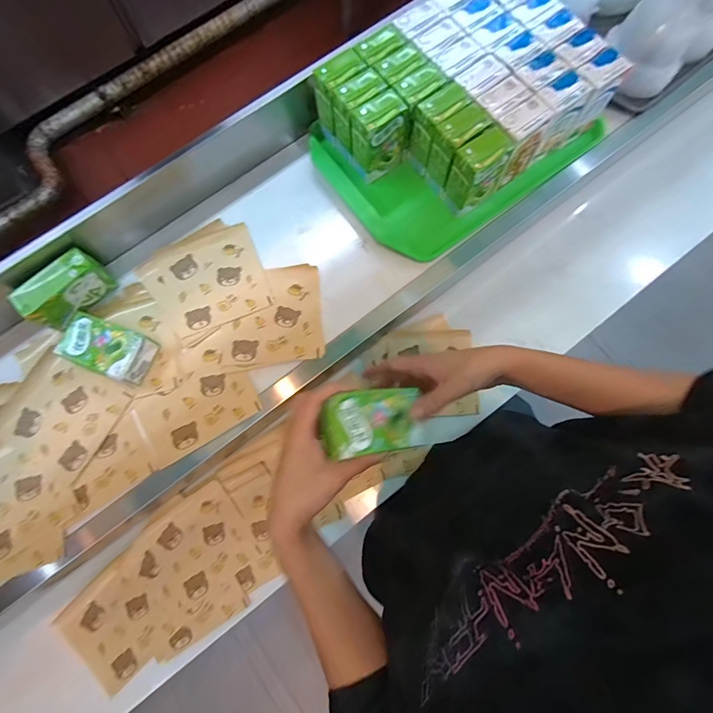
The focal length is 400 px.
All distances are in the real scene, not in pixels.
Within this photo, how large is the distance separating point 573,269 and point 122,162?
1.625 m

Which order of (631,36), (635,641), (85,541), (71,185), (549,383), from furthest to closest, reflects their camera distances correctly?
(71,185), (631,36), (85,541), (549,383), (635,641)

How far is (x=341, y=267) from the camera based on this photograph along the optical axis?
0.580 meters

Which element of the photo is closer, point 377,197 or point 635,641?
point 635,641

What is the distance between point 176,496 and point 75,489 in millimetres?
138

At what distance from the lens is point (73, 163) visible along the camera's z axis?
4.897 ft

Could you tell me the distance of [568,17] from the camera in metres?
0.532

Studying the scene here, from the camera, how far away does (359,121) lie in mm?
512

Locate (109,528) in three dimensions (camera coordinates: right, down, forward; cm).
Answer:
(-33.5, 23.3, 53.9)

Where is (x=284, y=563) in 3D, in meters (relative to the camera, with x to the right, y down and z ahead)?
(-0.068, 0.195, 0.373)

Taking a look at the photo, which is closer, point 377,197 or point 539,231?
point 377,197

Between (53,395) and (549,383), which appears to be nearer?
(549,383)

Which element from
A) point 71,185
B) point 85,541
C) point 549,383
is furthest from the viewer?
point 71,185

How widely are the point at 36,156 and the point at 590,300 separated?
1893 millimetres

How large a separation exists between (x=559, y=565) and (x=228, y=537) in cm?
50.6

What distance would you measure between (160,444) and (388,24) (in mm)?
652

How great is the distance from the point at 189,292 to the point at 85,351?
153mm

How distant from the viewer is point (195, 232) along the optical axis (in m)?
0.597

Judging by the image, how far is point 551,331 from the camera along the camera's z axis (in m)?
0.674

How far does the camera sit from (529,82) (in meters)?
0.522

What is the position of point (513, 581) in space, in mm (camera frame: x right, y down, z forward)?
(101, 145, 256)

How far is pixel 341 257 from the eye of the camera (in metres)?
0.586

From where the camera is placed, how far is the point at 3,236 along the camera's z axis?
4.239 feet
